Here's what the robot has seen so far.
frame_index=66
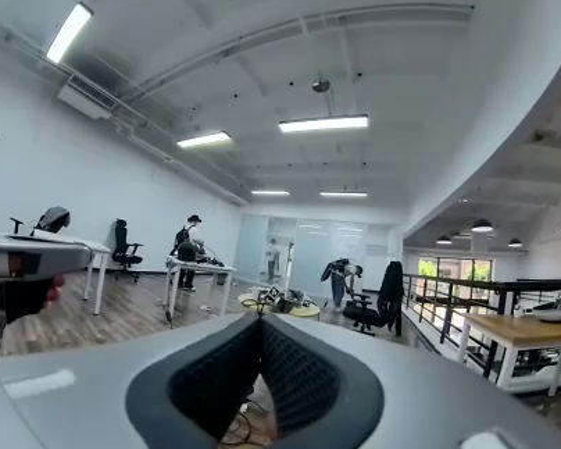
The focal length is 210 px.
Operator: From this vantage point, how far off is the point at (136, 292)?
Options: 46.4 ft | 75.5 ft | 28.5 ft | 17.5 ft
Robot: 28.5 ft
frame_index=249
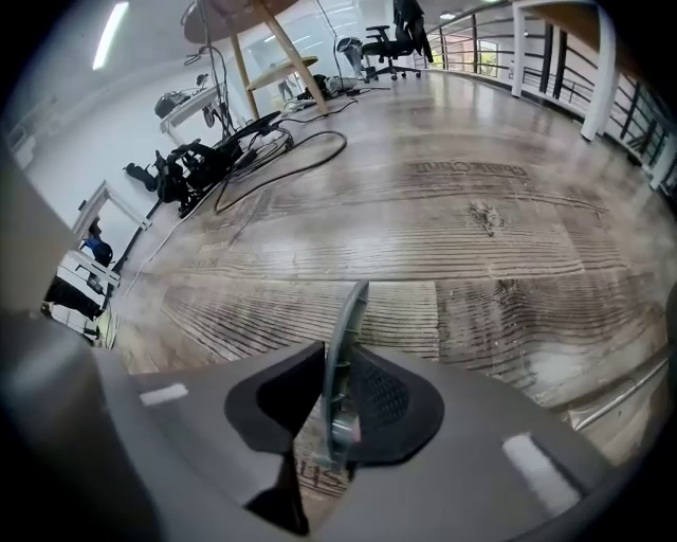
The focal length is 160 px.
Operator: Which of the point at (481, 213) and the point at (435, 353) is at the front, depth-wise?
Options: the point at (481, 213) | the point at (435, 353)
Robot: the point at (435, 353)
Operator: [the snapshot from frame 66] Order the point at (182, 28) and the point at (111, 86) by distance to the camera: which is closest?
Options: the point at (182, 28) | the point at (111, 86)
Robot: the point at (182, 28)
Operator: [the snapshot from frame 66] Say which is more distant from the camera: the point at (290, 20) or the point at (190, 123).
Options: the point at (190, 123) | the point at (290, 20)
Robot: the point at (190, 123)
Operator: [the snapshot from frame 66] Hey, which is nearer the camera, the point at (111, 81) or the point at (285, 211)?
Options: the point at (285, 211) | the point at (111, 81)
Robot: the point at (111, 81)
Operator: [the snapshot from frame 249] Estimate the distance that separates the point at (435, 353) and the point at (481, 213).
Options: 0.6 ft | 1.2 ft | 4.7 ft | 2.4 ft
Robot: 2.4 ft
